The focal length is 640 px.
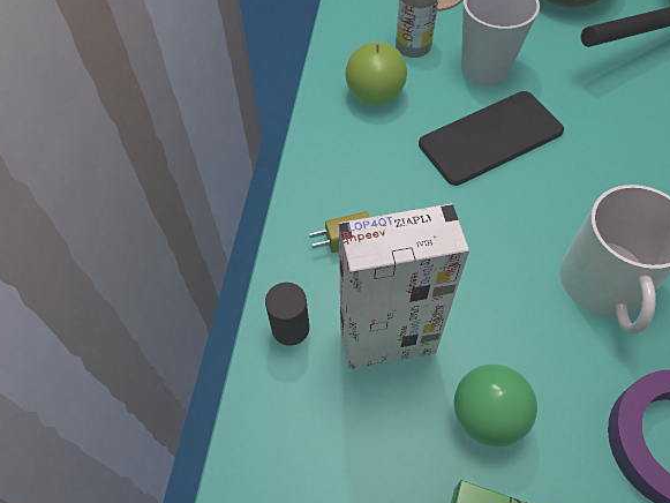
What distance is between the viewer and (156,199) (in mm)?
1091

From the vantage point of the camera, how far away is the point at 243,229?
168.3 cm

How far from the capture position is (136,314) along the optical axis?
1.067m

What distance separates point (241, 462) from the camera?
0.539 metres

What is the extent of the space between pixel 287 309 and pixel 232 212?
3.587 ft

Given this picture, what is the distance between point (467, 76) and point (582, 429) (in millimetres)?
423

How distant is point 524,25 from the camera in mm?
677

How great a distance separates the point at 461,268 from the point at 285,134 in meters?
1.463

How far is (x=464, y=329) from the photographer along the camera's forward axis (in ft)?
1.967

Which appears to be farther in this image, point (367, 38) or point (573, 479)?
point (367, 38)

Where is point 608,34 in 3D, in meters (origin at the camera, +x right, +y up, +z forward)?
(0.299, 0.238, 0.704)

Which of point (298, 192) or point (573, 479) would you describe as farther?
point (298, 192)

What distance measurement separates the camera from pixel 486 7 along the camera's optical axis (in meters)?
0.738

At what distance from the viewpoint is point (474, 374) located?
521mm

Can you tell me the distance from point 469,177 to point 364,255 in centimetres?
29.4

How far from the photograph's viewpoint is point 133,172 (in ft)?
3.227

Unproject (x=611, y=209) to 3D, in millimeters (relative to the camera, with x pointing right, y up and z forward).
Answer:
(256, 39, 594)

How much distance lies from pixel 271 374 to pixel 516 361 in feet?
0.732

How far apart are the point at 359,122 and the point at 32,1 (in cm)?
37.5

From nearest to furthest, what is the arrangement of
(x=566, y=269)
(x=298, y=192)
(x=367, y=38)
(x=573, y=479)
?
(x=573, y=479) → (x=566, y=269) → (x=298, y=192) → (x=367, y=38)

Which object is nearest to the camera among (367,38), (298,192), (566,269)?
(566,269)

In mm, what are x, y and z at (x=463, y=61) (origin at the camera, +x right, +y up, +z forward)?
(151, 224, 756)
